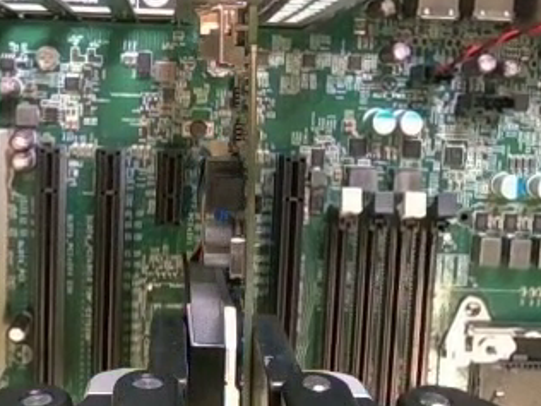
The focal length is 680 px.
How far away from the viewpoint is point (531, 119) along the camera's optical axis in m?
0.247

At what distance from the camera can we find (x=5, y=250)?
223 mm

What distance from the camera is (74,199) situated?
0.227 meters

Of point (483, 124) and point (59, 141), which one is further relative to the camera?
point (483, 124)

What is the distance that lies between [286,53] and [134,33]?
5.3cm

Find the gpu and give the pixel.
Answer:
(211, 257)

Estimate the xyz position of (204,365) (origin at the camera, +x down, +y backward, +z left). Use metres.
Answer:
(0.032, -0.137, 0.013)

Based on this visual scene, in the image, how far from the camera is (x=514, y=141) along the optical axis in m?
0.247

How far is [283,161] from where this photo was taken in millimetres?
231

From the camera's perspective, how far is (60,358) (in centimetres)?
23.0

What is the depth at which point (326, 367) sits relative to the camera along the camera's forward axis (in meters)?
0.245

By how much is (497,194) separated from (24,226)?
0.538 feet

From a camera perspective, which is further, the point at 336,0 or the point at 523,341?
the point at 523,341

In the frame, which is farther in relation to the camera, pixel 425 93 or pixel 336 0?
pixel 425 93

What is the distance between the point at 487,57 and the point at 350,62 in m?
0.043

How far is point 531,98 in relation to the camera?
0.246 m

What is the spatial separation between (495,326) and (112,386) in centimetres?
17.4

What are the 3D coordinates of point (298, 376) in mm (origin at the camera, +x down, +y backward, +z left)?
(31, -124, -5)
